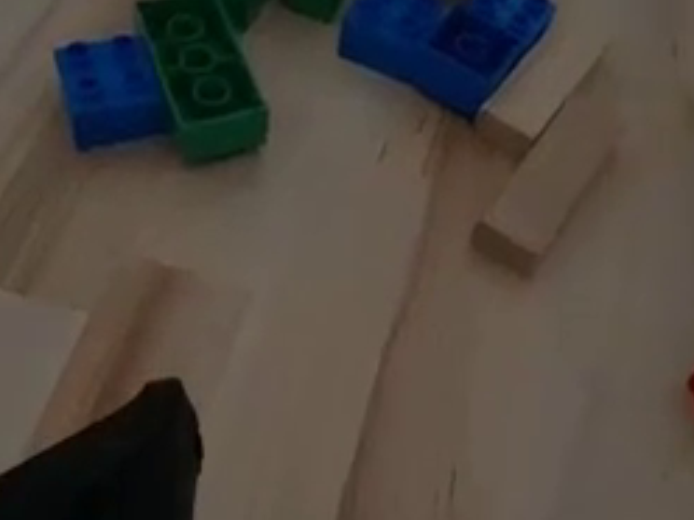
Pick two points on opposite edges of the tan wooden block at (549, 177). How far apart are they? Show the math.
Real size: about 2.5 cm
Endpoints: (523, 160), (582, 198)
Size in pixels = sqrt((582 - 523)^2 + (198 - 160)^2) = 70 px
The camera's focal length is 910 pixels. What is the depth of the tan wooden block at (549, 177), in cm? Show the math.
Distance = focal length * real size / size in pixels = 910 * 2.5 / 70 = 32.5 cm
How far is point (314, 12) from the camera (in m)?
0.370
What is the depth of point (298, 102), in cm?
34.9
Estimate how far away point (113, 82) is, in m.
0.314
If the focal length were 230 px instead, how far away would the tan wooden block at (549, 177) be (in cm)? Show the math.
Distance = focal length * real size / size in pixels = 230 * 2.5 / 70 = 8.2 cm
